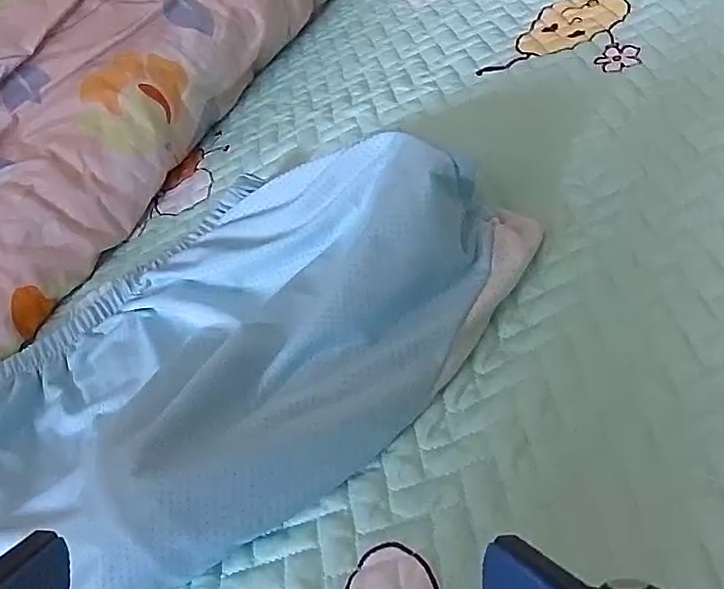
From the viewpoint of this photo, point (429, 177) is 35.5 cm away.
Comparing point (603, 331) and point (577, 160), the more distant object is point (577, 160).
Along the camera's viewing axis, point (571, 443) is 28.3 cm out.
Looking through the camera, point (148, 181) is about 59.0 cm away.
The depth of point (489, 200) is 40.8 cm.
The estimated depth of point (170, 430) from the camera is 31.7 cm.
Point (148, 181) and point (571, 443) are 42.9 cm apart.
